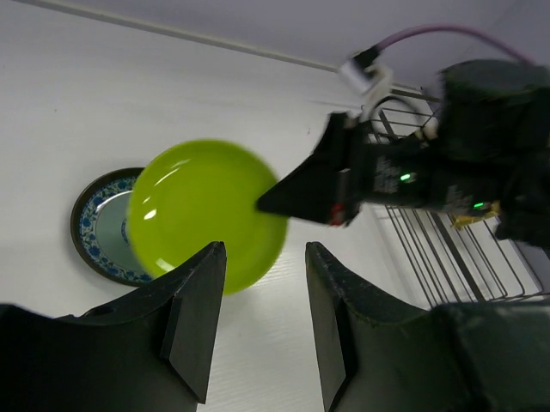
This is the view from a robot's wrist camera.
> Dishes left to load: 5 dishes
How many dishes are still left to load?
There are 5 dishes left to load.
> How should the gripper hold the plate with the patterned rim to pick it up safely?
Gently, by its rim
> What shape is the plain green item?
Round, like a disc
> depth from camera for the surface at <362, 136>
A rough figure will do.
Its depth is about 269 mm.
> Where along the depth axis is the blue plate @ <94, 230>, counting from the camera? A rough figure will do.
Around 349 mm.
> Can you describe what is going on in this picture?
A black robot arm holds a bright green plate above a white table, with a dark-rimmed patterned plate lying nearby and a metal wire rack on the right.
